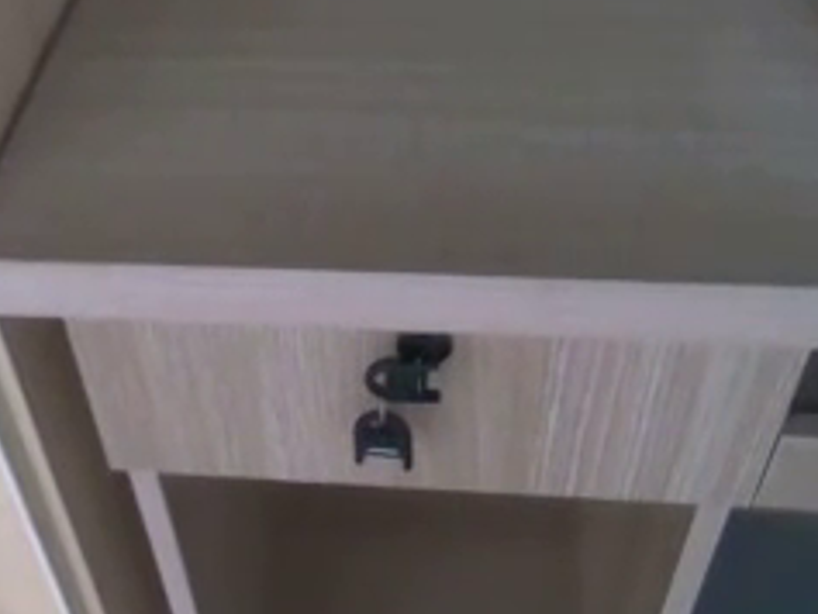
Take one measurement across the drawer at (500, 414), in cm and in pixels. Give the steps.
True span ≈ 27.1 cm
Edges: (91, 396), (777, 427)
Span in the image = sqrt((777 - 91)^2 + (427 - 396)^2) = 687 px
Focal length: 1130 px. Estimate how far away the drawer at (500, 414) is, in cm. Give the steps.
Depth = focal length * true span / span in the image = 1130 * 27.1 / 687 = 44.6 cm
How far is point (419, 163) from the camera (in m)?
0.41
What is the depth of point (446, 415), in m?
0.44
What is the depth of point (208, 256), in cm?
39.1
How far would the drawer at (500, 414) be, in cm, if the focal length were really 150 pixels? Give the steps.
Depth = focal length * true span / span in the image = 150 * 27.1 / 687 = 5.9 cm
